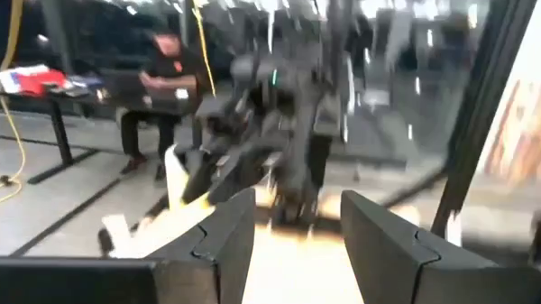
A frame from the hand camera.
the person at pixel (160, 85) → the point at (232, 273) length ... 257 centimetres
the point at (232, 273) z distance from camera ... 7 centimetres
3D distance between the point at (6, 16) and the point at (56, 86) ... 230 centimetres
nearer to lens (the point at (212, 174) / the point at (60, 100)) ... The point at (212, 174)
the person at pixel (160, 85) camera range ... 241 centimetres
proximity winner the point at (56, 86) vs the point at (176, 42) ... The point at (56, 86)
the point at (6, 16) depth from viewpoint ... 350 centimetres
